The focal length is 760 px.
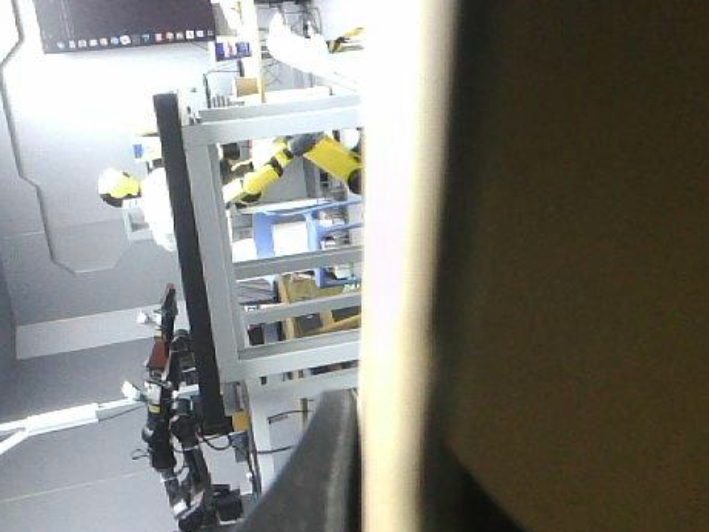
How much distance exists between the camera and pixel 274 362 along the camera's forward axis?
1.917 m

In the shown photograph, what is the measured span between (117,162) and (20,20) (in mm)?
1044

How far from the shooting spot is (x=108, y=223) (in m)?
5.318

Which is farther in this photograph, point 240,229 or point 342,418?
point 240,229

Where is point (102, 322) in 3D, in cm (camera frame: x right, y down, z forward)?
(-180.7, 40.1, 550.1)

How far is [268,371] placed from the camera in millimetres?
1922

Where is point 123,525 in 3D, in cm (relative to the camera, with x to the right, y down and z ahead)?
(-108.1, 121.5, 363.9)

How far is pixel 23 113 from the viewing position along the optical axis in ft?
16.284

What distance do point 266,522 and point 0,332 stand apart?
5809 mm

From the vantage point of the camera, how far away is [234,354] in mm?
1936

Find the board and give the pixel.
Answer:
(645,220)

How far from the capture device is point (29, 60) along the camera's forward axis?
15.947ft

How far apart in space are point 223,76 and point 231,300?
1.852 meters

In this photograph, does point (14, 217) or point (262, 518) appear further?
point (14, 217)

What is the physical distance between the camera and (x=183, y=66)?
5068mm

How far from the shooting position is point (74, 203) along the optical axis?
5232mm

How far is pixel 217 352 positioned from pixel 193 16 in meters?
3.624
